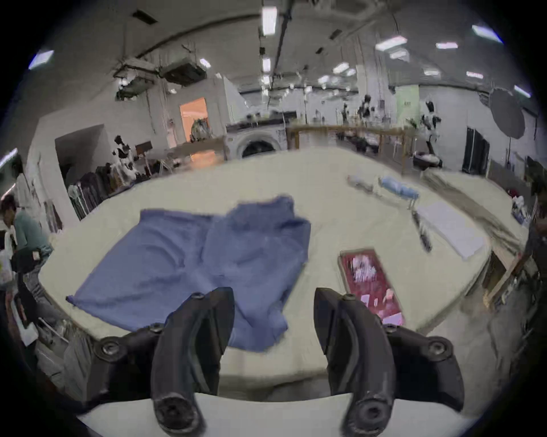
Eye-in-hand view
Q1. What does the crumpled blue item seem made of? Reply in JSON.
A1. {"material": "fabric"}

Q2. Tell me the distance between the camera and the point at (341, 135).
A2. Approximately 549 cm.

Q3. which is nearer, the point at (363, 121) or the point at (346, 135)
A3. The point at (363, 121) is nearer the lens.

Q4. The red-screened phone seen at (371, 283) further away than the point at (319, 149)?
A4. nope

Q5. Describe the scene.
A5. A pale-covered table in a large, workshop-like room holds a crumpled blue cloth, a phone with a reddish screen and a few small items. Two dark gripper arms reach in from the bottom edge. Behind the table are ceiling lights, hanging clothes, a front-loading machine like a washer, and what look like other robots.

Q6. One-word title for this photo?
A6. Workshop

